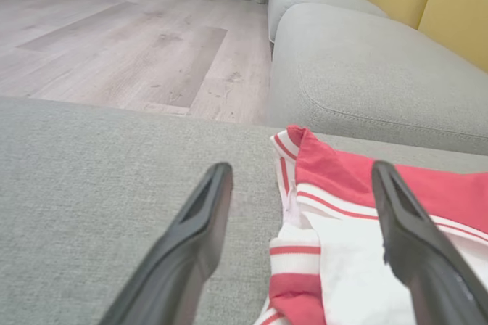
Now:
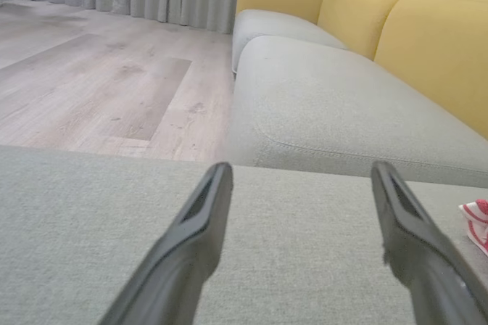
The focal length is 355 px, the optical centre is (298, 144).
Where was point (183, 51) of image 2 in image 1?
[219, 20]
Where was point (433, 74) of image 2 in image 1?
[485, 44]
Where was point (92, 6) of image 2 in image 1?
out of view
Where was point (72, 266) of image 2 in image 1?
[140, 222]
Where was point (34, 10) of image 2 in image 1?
out of view
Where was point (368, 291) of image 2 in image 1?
hidden
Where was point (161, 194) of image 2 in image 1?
[222, 153]
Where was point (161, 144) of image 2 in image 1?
[200, 112]
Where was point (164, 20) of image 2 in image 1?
out of view
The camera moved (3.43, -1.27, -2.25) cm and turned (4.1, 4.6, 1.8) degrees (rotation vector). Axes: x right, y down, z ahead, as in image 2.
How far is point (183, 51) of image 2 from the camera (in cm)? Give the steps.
Match in image 1: (219, 20)
Lens distortion: small
With the camera's turn undone = (219, 20) rotated by (-4.1, -4.6, -1.8) degrees = (187, 48)
Parallax in x = 187 - 183 = 4 px, too small to triangulate
Depth by eye ≈ 244.8 cm
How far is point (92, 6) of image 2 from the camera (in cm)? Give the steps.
Match in image 1: out of view, so can't triangulate
Depth by eye ≈ 319.3 cm
